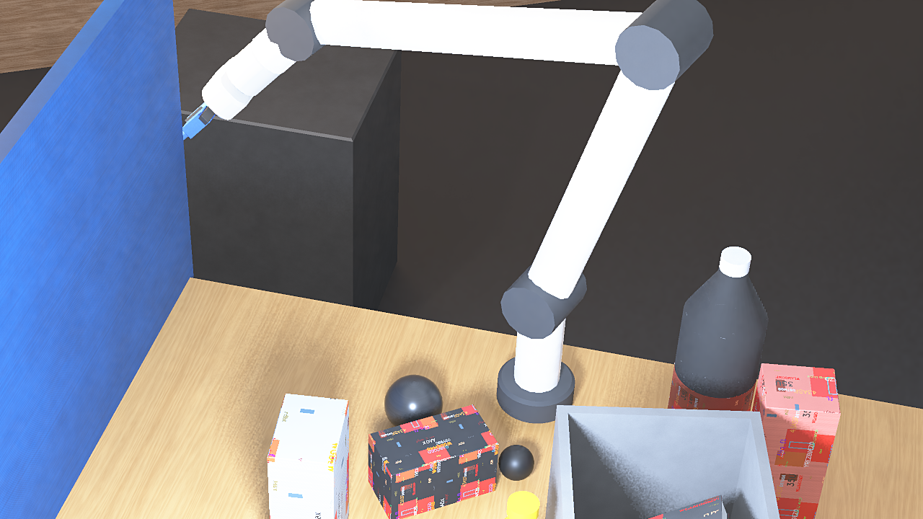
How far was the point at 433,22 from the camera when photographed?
1.813m

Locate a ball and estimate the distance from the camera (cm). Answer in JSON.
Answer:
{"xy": [516, 463], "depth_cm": 187.7}

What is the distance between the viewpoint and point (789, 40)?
4331 millimetres

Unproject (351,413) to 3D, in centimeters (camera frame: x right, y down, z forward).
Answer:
(-12.7, 17.7, 197.6)

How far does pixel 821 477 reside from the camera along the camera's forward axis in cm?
175.6

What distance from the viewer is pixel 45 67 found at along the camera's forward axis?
13.452 ft

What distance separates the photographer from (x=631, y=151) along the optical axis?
1.711 meters

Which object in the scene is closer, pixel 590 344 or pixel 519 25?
pixel 519 25

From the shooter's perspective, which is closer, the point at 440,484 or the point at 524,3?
the point at 440,484

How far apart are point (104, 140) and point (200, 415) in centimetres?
35.8

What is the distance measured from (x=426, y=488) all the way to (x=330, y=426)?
17.3 cm

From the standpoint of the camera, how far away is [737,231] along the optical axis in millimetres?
3706

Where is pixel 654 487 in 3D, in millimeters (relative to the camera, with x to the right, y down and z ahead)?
(196, 232, 1740)

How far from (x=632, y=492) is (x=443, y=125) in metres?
2.310

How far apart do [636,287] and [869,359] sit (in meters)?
0.491

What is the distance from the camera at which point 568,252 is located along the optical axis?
5.966ft

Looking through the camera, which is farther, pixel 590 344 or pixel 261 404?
pixel 590 344

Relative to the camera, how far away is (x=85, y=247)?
1.784 metres
